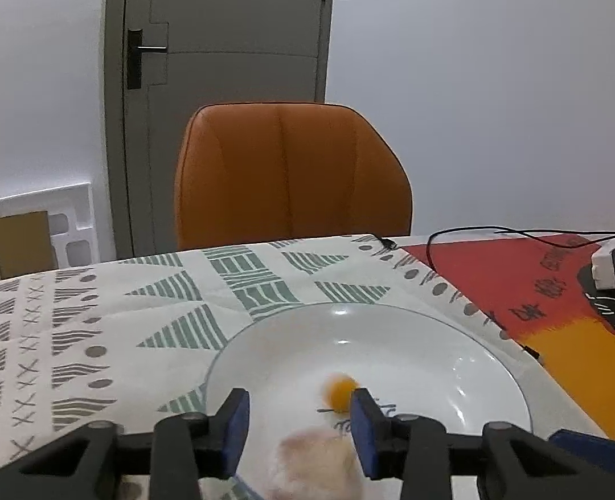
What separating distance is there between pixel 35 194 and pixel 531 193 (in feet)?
5.312

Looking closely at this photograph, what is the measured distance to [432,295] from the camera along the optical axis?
1.373 feet

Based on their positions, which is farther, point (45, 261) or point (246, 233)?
point (45, 261)

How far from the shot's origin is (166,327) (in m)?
0.346

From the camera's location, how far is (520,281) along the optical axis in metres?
0.511

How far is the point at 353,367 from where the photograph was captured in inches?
12.16

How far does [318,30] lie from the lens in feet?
5.289

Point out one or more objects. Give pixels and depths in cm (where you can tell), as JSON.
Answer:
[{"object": "orange chair", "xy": [291, 174], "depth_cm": 81.0}, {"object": "grey door", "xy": [220, 60], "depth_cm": 151.1}, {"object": "white plate", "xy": [488, 368], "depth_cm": 27.8}, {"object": "red-and-orange mat", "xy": [550, 316], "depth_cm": 43.0}, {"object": "small orange fruit", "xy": [341, 389]}, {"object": "patterned tablecloth", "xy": [21, 351], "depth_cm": 29.7}]

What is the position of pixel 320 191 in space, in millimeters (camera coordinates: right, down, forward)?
(26, -116, 831)

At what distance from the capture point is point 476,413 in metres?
0.258

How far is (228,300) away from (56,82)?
1396mm

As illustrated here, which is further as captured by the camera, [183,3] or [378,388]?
[183,3]

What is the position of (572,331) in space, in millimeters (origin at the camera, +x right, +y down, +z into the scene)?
(300, 84, 406)

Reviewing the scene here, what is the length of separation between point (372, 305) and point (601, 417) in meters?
0.230

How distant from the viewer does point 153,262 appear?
464 millimetres

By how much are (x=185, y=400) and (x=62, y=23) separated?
1.549 metres

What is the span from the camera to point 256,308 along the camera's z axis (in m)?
0.384

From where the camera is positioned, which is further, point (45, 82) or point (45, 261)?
point (45, 261)
